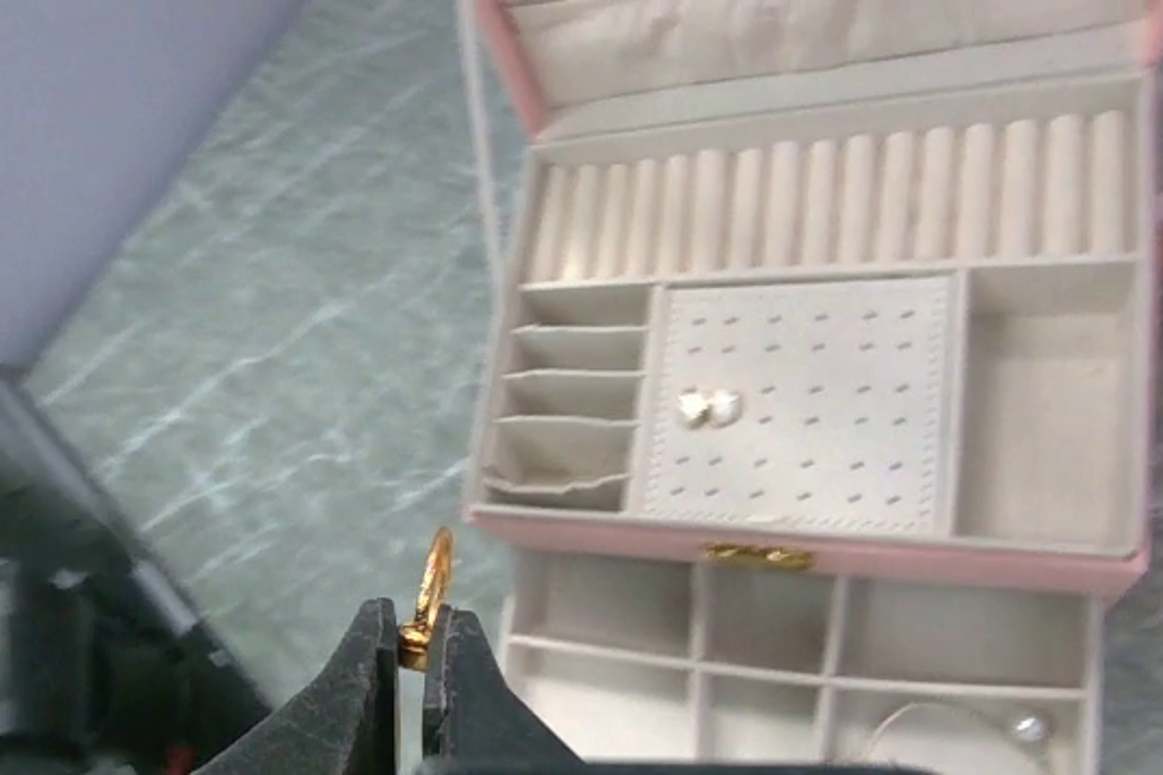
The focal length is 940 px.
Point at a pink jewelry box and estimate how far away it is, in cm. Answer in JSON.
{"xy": [826, 390], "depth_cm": 33.3}
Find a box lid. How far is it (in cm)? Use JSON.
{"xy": [609, 63], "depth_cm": 38.0}
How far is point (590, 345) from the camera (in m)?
0.381
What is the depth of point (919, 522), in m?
0.308
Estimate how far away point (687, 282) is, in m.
0.366
